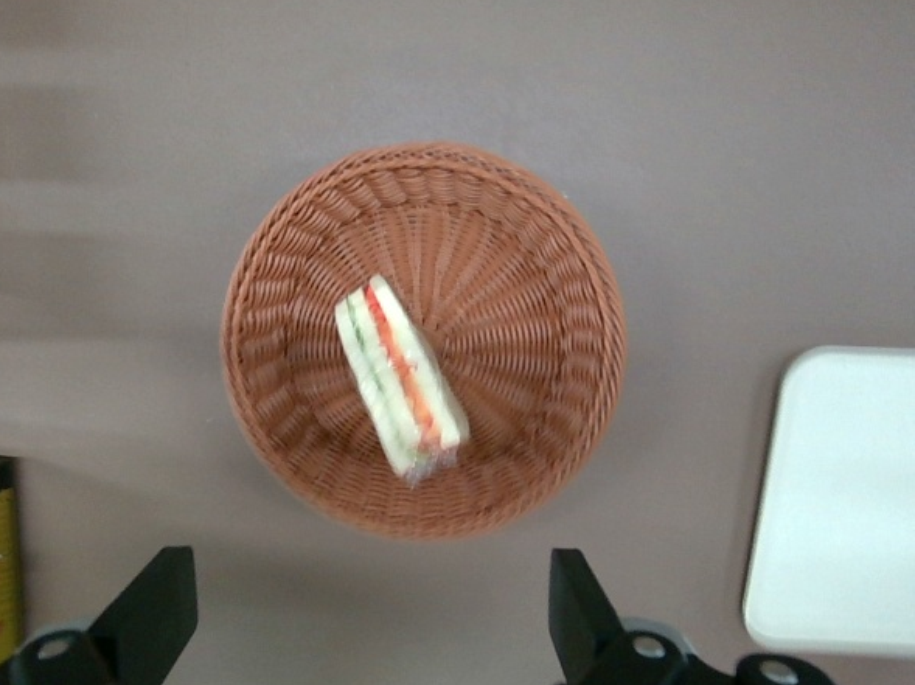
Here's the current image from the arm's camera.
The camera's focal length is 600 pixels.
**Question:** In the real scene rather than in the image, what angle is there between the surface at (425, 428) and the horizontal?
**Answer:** Roughly 36°.

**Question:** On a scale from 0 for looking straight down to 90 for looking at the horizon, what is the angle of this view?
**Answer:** Roughly 10°.

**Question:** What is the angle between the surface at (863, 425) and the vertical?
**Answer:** Roughly 90°.

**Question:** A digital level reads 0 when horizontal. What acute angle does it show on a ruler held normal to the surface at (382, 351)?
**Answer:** Roughly 42°.

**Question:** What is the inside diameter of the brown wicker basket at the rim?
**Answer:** Roughly 10.9 in.

